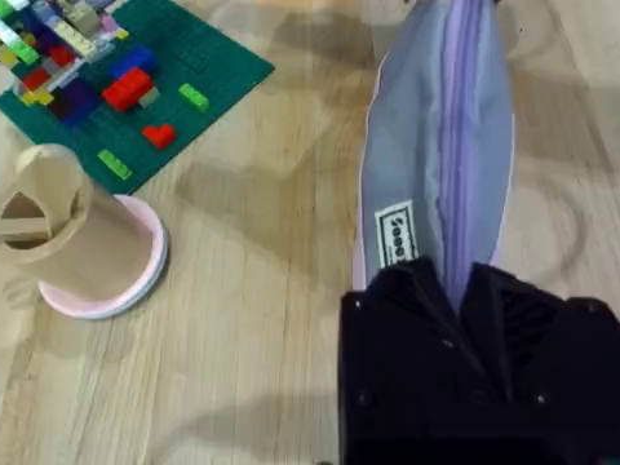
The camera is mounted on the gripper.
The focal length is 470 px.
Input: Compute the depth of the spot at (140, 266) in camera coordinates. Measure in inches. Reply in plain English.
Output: In this image, the depth of the spot at (140, 266) is roughly 10.9 inches.
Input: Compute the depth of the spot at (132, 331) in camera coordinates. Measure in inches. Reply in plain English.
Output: In this image, the depth of the spot at (132, 331) is roughly 11.1 inches.
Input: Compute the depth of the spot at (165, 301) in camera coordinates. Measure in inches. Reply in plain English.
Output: In this image, the depth of the spot at (165, 301) is roughly 11.3 inches.
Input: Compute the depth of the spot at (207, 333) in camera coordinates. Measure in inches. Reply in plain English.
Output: In this image, the depth of the spot at (207, 333) is roughly 10.8 inches.
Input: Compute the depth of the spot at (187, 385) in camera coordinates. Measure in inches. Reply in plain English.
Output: In this image, the depth of the spot at (187, 385) is roughly 10.3 inches.
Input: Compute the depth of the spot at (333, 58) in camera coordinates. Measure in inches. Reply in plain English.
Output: In this image, the depth of the spot at (333, 58) is roughly 13.9 inches.
